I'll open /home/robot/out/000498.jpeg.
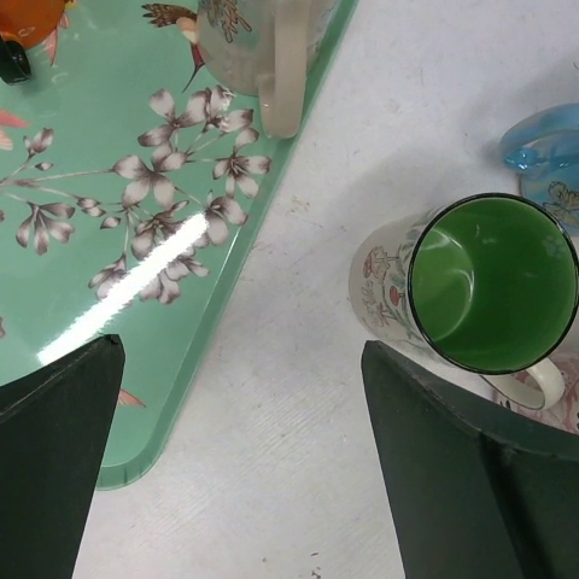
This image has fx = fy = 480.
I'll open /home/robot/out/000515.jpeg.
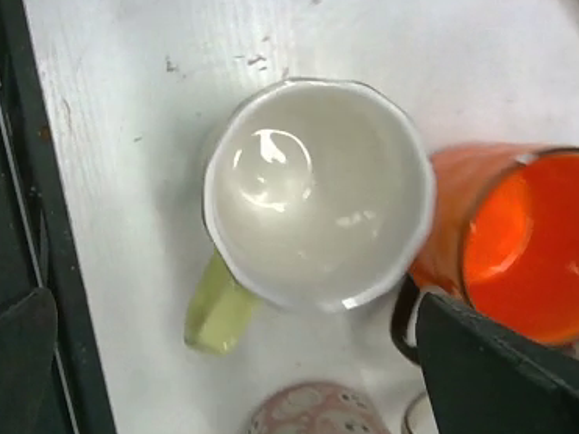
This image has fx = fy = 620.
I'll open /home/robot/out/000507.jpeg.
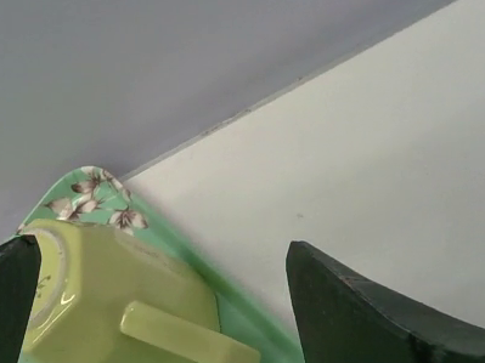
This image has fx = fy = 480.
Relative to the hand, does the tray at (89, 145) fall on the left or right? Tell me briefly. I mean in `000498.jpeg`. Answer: Left, I think.
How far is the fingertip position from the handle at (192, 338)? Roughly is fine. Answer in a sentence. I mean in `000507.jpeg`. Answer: That's about 8 centimetres.
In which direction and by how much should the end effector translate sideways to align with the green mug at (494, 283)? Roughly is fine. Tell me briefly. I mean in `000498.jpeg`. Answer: Probably 17 centimetres to the right.
